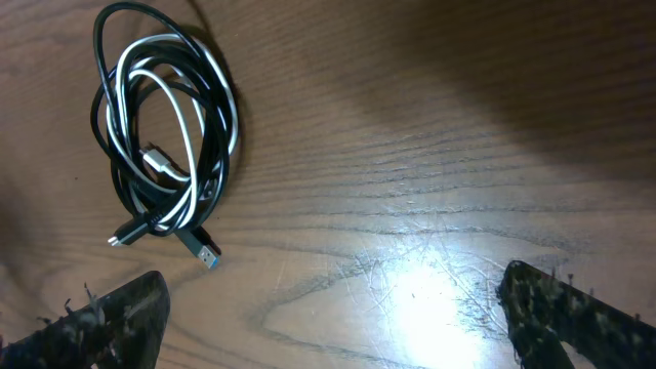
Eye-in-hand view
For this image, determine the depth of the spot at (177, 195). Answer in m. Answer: 0.209 m
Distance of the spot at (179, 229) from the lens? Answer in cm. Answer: 21.1 cm
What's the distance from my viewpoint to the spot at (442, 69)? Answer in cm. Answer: 14.6 cm
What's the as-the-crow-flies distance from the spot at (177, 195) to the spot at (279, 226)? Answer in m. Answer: 0.068 m
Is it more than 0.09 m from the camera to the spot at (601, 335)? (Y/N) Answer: N
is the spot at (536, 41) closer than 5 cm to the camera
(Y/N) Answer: N
